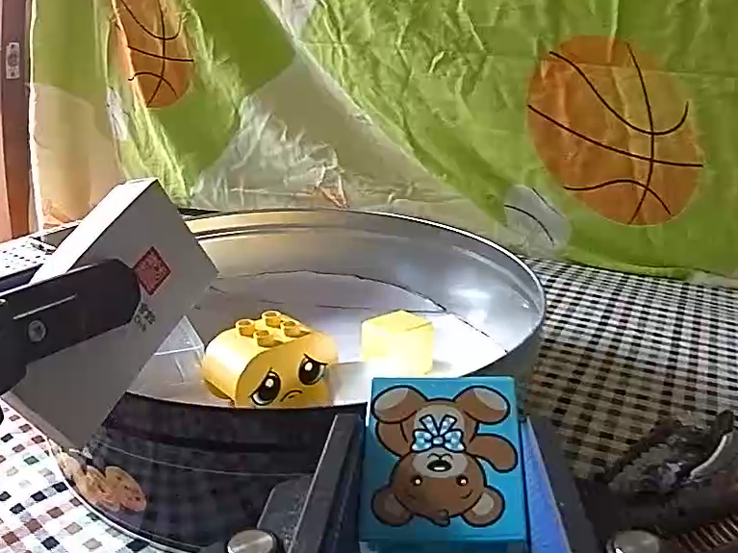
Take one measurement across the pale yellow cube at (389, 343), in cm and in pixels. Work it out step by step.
True size ≈ 3.9 cm
Edges: (360, 343), (433, 343)
Apparent size = 433 - 360 = 73 px
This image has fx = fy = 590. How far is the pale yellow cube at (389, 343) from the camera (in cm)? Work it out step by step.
Distance = focal length * true size / apparent size = 590 * 3.9 / 73 = 31.5 cm
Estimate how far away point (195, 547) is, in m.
0.188
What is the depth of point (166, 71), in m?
0.600
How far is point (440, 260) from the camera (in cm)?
39.1
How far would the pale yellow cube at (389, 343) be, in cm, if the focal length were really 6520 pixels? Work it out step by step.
Distance = focal length * true size / apparent size = 6520 * 3.9 / 73 = 348.3 cm
